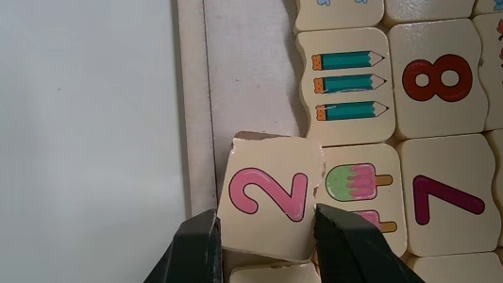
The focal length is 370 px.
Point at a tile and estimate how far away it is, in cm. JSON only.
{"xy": [453, 218], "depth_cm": 11.2}
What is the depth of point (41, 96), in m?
0.12
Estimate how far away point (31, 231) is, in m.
0.12
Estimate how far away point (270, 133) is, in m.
0.12
